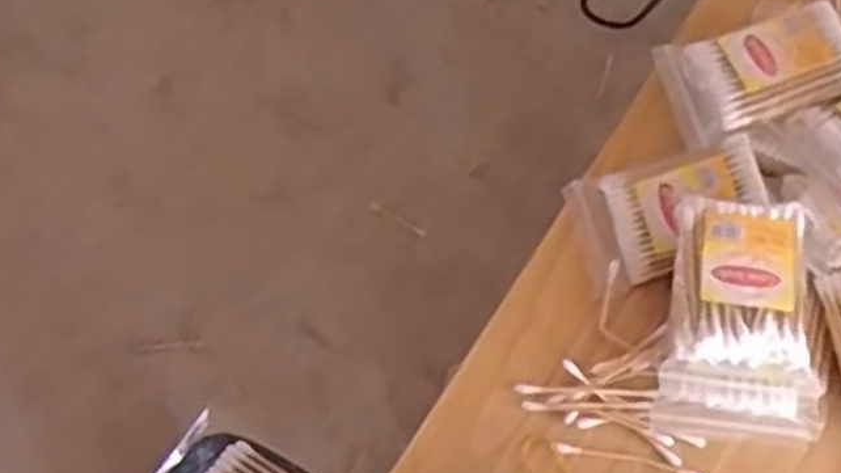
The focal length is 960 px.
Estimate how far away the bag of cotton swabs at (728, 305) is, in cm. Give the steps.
Edges: (737, 203), (737, 439)
Physical span: about 10.7 cm
Span in pixels = 439 - 203 = 236 px
Depth = focal length * physical span / span in pixels = 960 * 10.7 / 236 = 43.5 cm
